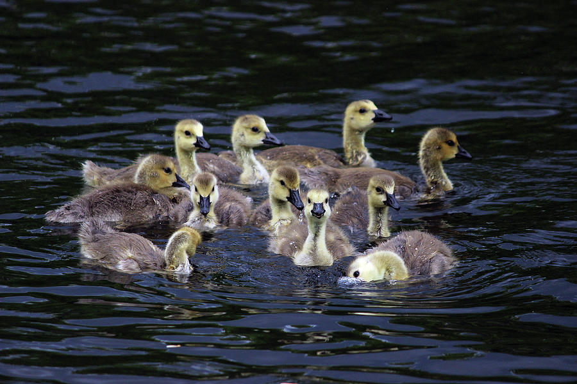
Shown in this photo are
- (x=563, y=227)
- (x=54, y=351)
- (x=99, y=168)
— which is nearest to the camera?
(x=54, y=351)

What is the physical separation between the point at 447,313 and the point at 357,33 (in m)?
19.6

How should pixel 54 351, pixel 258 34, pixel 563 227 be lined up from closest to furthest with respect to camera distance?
pixel 54 351 → pixel 563 227 → pixel 258 34

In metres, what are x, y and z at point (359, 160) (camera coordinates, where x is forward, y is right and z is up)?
(23.28, 0.98, 0.44)

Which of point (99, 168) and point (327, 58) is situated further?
point (327, 58)

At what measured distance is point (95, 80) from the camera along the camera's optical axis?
2759cm

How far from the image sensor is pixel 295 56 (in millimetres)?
29687

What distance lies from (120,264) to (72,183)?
6038 millimetres

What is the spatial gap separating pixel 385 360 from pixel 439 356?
378 millimetres

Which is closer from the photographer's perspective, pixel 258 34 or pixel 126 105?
pixel 126 105

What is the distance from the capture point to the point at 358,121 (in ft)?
76.8

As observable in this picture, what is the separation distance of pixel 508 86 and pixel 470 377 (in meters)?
17.5

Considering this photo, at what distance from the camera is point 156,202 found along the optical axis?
18.6 metres

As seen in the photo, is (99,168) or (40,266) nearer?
(40,266)

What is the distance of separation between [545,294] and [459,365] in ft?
8.51

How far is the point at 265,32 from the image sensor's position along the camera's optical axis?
103 ft

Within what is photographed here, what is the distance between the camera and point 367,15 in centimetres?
3381

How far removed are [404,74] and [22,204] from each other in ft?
38.6

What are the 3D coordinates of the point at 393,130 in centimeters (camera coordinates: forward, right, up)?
(2561, 161, 93)

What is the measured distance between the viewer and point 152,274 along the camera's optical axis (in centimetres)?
1462

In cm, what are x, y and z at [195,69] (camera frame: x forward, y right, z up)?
(2875, -158, 210)

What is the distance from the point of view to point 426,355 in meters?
11.5

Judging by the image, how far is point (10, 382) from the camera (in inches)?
424
